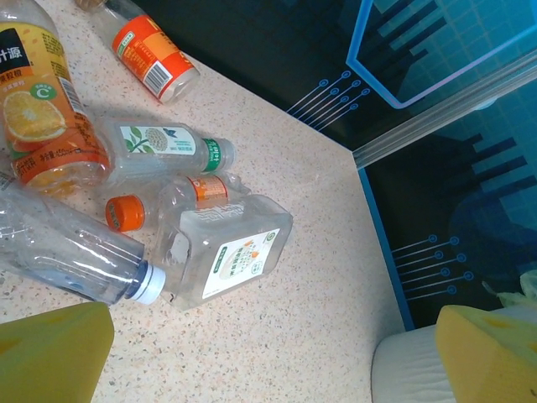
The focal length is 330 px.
- The gripper is over the orange juice bottle located at (42, 117) and must go to the green-capped bottle located at (164, 149). Which way across the image should it move, right or left?
- right
- Which side of the green-capped bottle located at (164, 149) is the orange juice bottle located at (42, 117) on, right or left?
- left
